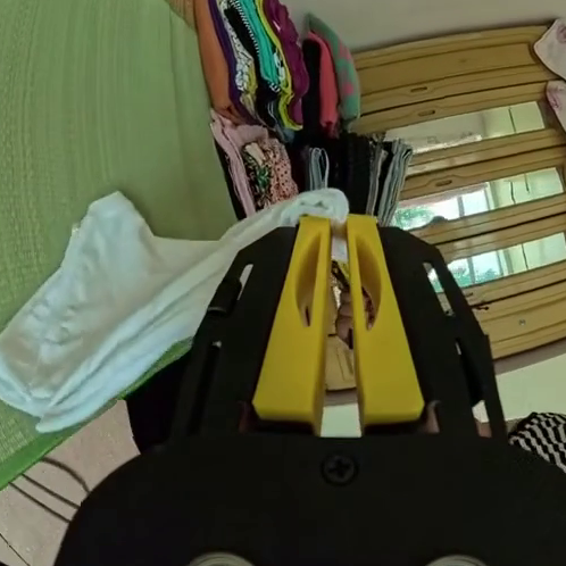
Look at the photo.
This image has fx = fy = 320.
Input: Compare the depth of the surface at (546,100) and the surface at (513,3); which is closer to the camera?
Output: surface at (513,3)
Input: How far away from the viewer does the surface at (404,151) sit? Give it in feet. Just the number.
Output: 5.0
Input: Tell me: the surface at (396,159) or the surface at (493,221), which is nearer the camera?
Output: surface at (396,159)
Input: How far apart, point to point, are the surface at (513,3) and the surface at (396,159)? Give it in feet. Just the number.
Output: 4.8
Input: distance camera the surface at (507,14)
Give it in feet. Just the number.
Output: 4.2
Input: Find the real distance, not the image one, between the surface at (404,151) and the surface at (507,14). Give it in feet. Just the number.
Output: 4.6
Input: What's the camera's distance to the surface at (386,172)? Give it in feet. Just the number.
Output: 5.1
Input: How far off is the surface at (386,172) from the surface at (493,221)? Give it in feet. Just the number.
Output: 3.2
